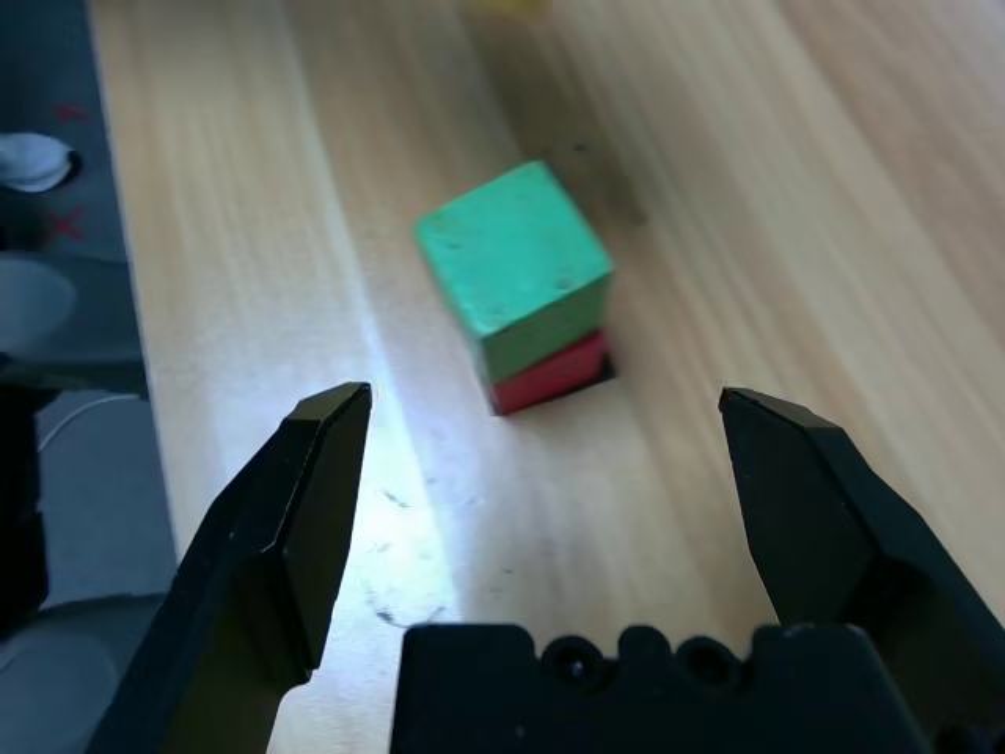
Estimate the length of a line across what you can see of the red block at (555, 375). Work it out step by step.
Actual size ≈ 4.3 cm
Opposite edges: (496, 407), (605, 350)
Size in pixels = √((605 − 496)² + (407 − 350)²) = 123 px
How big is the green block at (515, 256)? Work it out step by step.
Actual size ≈ 5.4 cm
Opposite edges: (480, 188), (563, 347)
Size in pixels = √((563 − 480)² + (347 − 188)²) = 179 px
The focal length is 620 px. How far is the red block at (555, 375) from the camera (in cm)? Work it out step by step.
Depth = focal length × actual size / size in pixels = 620 × 4.3 / 123 = 21.7 cm
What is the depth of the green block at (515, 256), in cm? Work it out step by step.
Depth = focal length × actual size / size in pixels = 620 × 5.4 / 179 = 18.7 cm
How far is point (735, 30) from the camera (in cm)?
28.9
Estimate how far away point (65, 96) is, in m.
1.294
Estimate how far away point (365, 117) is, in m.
0.288
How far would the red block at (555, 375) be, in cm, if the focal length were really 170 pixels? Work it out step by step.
Depth = focal length × actual size / size in pixels = 170 × 4.3 / 123 = 5.9 cm
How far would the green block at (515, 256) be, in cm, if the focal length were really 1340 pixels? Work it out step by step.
Depth = focal length × actual size / size in pixels = 1340 × 5.4 / 179 = 40.4 cm
